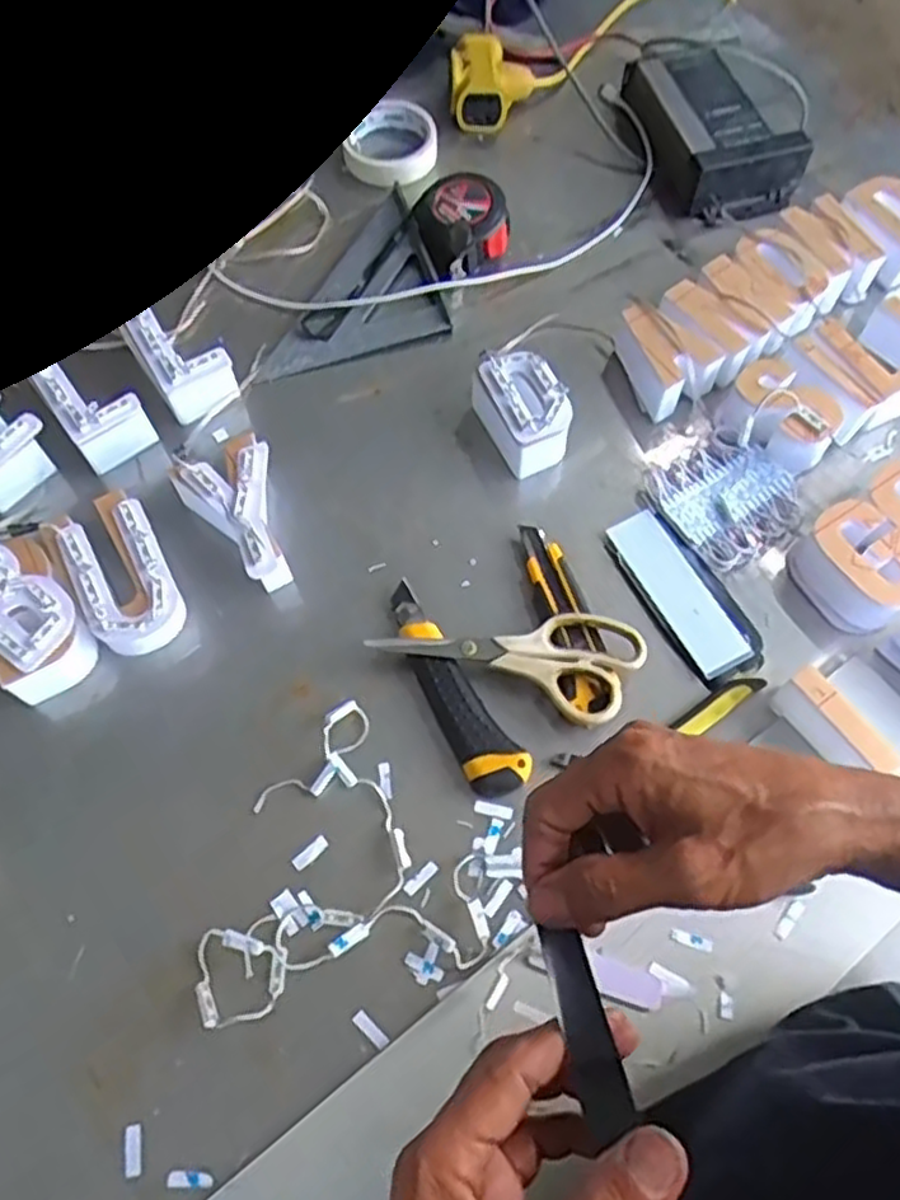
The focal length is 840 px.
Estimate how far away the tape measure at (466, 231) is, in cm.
76.4
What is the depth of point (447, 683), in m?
0.58
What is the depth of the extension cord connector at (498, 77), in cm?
83.4
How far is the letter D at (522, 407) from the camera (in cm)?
67.1
